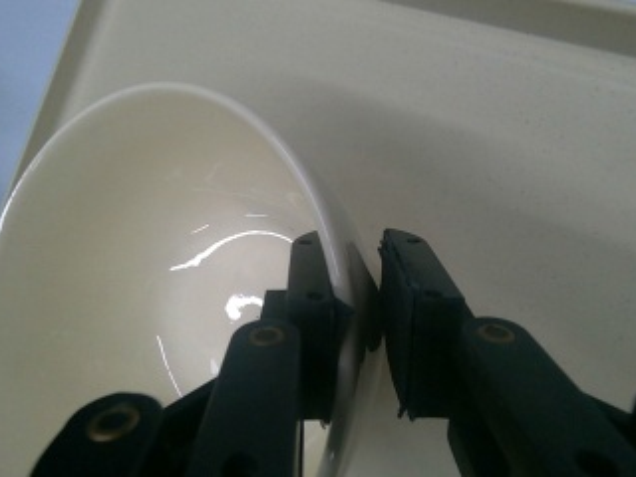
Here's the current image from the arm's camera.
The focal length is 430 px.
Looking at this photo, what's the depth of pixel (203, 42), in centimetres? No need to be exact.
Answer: 20 cm
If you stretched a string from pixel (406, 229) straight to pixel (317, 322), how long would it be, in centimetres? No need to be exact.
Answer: 9 cm
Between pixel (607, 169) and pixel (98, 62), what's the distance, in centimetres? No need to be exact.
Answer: 24 cm
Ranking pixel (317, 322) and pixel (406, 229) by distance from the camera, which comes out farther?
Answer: Pixel (406, 229)
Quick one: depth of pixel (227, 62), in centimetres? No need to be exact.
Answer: 19 cm
